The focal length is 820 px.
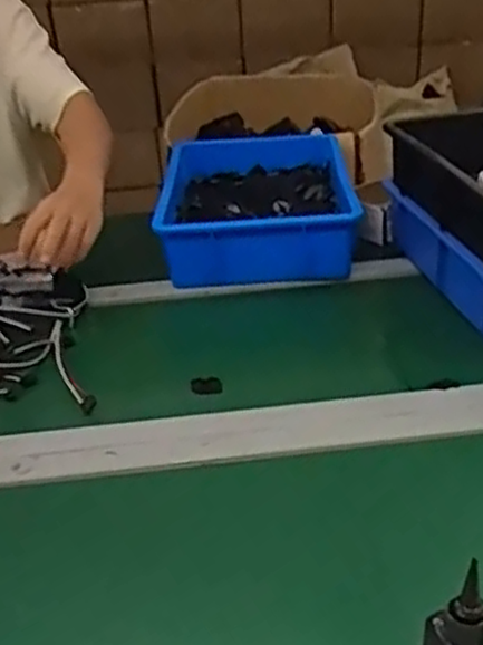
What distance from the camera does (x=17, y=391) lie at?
0.944 meters

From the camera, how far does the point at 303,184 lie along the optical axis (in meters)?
1.351

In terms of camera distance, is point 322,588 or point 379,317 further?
point 379,317

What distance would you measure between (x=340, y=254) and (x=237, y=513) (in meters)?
0.434

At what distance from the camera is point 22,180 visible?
4.828ft

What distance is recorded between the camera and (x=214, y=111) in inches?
72.07

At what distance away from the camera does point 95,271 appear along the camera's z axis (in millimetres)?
1136

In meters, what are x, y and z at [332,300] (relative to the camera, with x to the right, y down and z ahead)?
(0.128, -0.026, 1.145)

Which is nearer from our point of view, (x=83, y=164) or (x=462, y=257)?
(x=462, y=257)

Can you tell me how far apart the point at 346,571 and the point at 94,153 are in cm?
66.5

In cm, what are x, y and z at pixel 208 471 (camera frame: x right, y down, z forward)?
(-3.2, 14.6, 78.1)

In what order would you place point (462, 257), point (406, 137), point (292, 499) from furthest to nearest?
point (406, 137), point (462, 257), point (292, 499)

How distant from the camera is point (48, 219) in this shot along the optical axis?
1039 millimetres

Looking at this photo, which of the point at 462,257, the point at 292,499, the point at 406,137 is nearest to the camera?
the point at 292,499

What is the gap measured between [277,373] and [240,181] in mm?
370

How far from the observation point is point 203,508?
2.603 feet

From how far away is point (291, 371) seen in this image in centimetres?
119.7

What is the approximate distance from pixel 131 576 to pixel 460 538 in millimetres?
348

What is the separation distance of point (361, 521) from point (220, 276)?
43.1 centimetres

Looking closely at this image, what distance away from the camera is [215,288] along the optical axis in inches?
44.73

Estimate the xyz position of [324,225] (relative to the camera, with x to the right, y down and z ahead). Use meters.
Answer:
(0.108, -0.120, 1.085)

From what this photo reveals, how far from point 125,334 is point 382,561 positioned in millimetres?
511

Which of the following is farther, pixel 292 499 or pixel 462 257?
pixel 462 257
